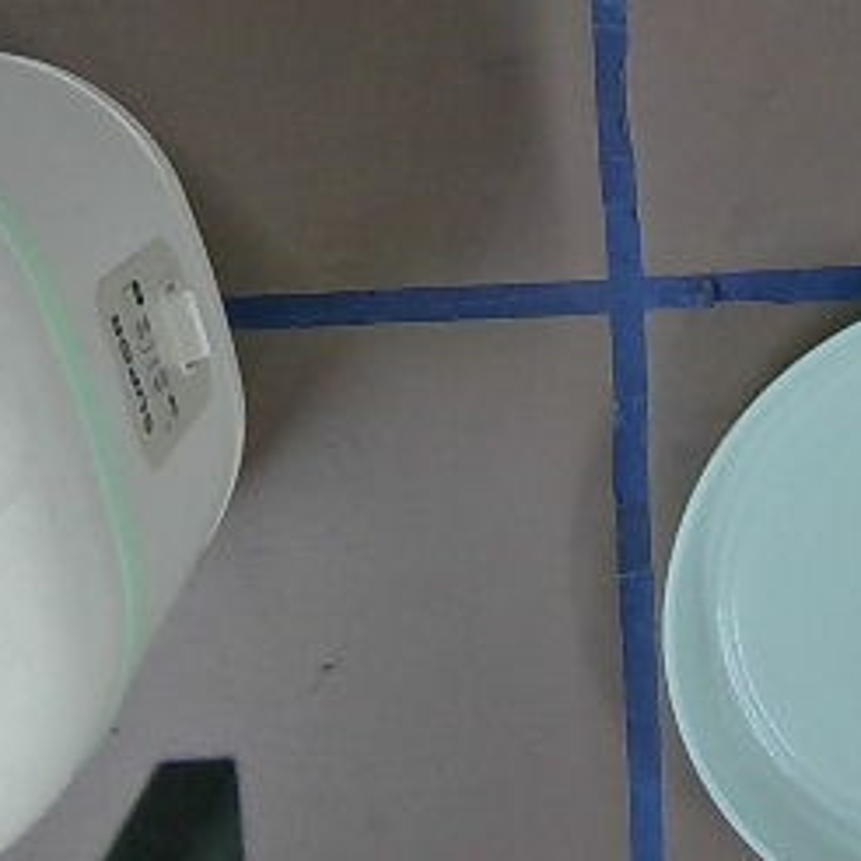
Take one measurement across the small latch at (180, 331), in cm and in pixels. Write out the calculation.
Actual span ~ 2.2 cm
Edge pixels: (164, 288), (195, 370)
Span in the image = sqrt((195 - 164)**2 + (370 - 288)**2) = 88 px
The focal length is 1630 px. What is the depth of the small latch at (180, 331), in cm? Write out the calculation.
Depth = focal length * actual span / span in the image = 1630 * 2.2 / 88 = 40.8 cm
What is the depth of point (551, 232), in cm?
47.0
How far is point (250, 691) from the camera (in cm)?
49.2
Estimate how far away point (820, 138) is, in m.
0.47
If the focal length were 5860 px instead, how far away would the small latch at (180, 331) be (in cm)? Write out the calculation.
Depth = focal length * actual span / span in the image = 5860 * 2.2 / 88 = 146.5 cm
